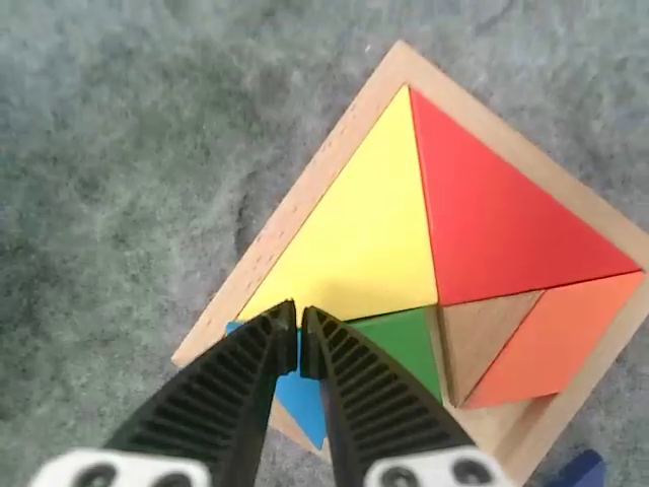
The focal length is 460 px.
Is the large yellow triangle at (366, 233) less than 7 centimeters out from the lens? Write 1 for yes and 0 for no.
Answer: 0
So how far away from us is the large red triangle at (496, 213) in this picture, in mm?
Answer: I'd say 148 millimeters.
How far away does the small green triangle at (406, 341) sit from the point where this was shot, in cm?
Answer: Depth: 15 centimeters.
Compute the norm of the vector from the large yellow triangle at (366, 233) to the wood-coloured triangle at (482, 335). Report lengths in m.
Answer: Approximately 0.05 meters.
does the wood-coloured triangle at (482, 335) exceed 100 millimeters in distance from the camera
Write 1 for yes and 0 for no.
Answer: 1
